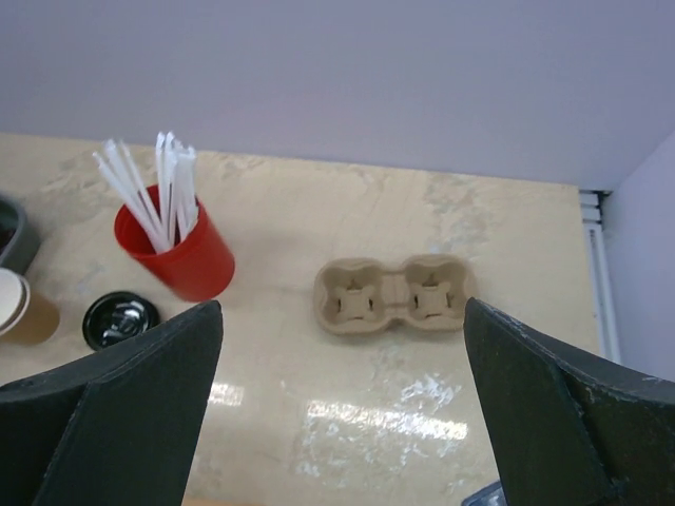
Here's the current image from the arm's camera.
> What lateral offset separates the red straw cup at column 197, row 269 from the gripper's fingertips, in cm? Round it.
Left 19 cm.
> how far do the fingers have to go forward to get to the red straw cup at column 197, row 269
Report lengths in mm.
About 252 mm.
